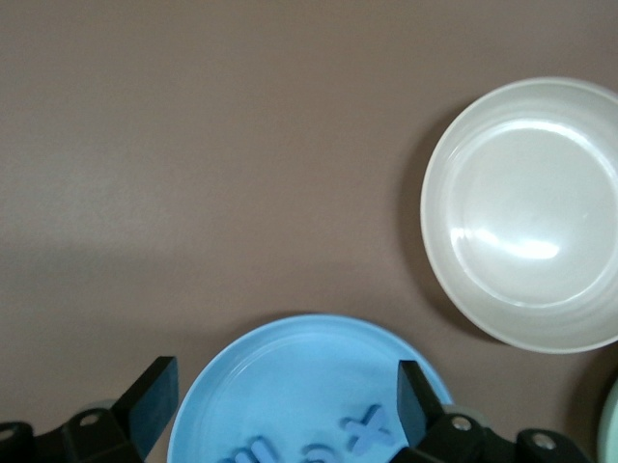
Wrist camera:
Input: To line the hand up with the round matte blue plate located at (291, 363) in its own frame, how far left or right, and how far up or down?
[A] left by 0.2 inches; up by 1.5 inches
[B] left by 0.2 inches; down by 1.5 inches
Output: B
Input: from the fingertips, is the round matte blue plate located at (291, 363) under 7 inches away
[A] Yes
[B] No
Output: A
